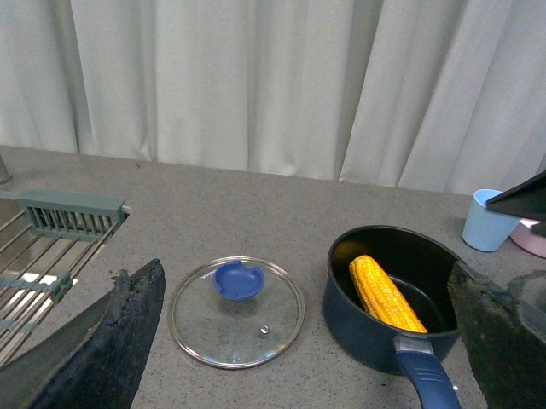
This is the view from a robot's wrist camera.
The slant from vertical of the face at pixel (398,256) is 5°.
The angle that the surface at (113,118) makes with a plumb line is 5°.
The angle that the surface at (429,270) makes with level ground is 85°.
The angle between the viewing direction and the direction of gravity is 58°.
